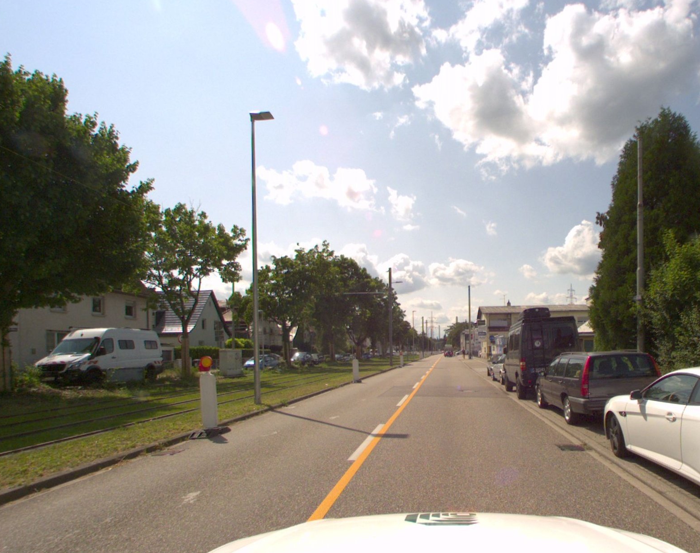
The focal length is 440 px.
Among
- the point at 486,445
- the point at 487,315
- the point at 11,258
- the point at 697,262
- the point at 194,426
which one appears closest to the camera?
the point at 486,445

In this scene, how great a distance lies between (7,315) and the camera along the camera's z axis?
17177 millimetres

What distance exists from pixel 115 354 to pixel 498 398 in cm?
1708

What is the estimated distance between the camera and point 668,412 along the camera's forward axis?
12.8 feet

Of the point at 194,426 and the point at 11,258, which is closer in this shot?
the point at 194,426

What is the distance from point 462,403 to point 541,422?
3536 mm

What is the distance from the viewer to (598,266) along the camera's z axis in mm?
21825

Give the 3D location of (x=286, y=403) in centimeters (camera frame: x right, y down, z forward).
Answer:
(-181, 377, 1322)

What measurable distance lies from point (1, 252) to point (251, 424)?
10.9 metres

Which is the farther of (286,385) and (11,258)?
(286,385)

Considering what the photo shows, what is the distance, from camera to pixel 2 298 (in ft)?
56.3

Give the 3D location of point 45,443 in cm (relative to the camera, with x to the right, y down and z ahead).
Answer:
(-510, 290, 828)

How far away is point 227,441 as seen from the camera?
7699mm

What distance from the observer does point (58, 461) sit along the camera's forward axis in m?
6.55

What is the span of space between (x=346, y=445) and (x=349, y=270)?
52.0m

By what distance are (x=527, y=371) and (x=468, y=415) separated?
3917mm

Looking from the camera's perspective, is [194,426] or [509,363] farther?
[509,363]

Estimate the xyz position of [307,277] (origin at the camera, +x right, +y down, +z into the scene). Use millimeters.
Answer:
(-3442, 296, 40882)

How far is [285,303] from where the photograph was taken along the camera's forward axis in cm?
3924

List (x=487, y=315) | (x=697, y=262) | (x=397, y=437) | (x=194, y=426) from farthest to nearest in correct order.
(x=487, y=315)
(x=697, y=262)
(x=194, y=426)
(x=397, y=437)

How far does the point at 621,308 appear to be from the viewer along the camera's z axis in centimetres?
1813

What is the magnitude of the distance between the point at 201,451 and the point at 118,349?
55.2 feet

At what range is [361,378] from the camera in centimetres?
2477
